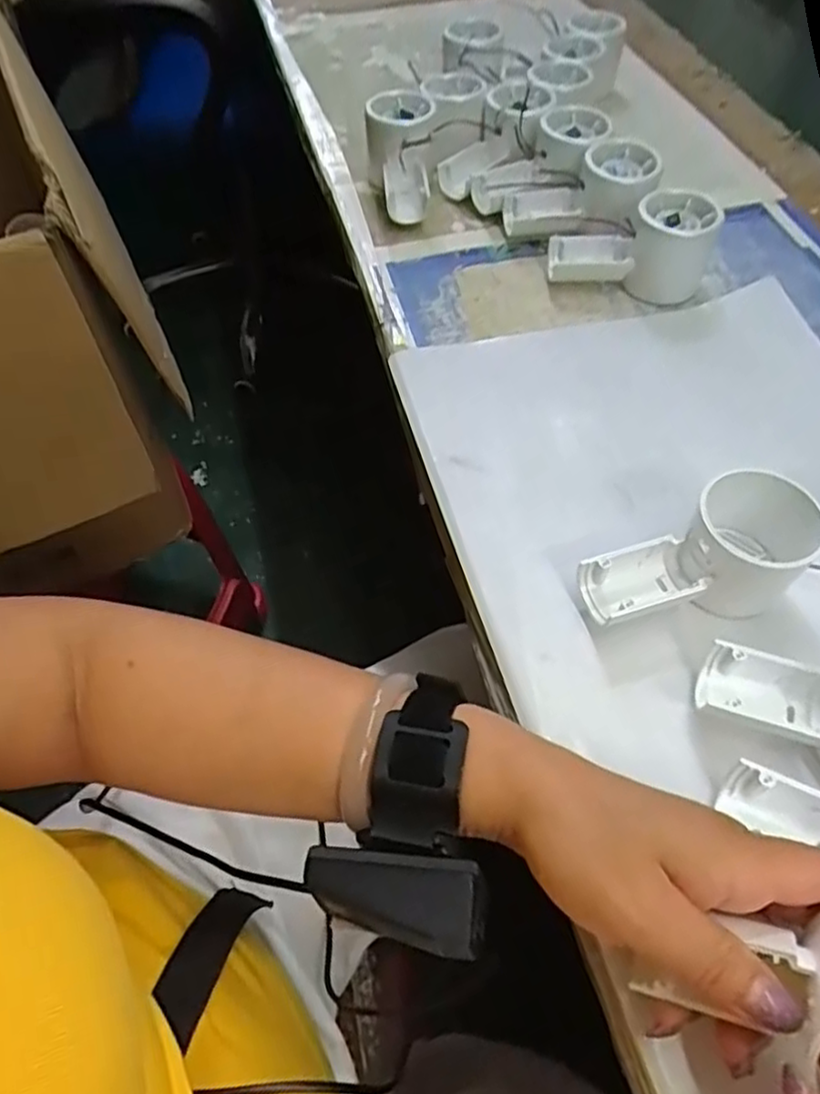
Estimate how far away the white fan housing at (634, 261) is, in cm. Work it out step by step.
Edges: (548, 243), (715, 243)
Physical span ≈ 12.3 cm
Span in pixels = 715 - 548 = 167 px
Focal length ≈ 690 px
Distance from the camera = focal length · physical span / span in pixels = 690 · 12.3 / 167 = 50.8 cm
